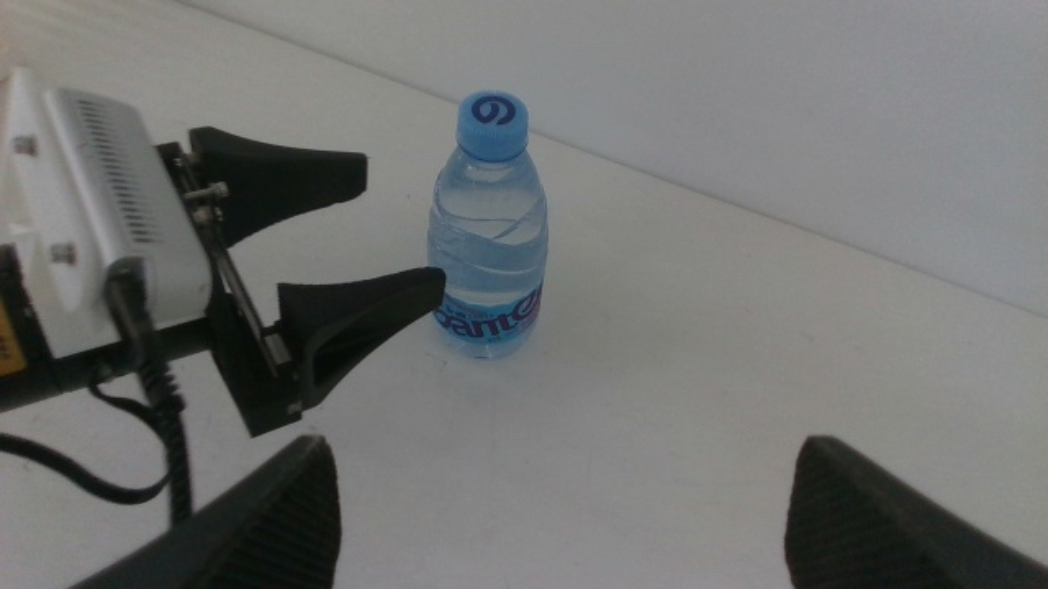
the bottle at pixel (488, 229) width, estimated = 6.0 centimetres.
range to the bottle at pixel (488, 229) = 36.2 centimetres.
